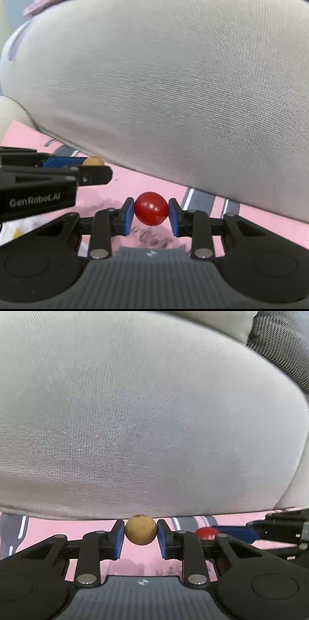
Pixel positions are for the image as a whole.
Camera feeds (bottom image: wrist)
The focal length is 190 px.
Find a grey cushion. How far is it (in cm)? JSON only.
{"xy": [116, 412], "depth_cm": 16.6}
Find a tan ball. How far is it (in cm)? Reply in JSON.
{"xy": [141, 529], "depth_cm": 13.4}
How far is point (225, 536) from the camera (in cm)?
9.5
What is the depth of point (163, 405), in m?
0.174
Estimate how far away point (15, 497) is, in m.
0.184
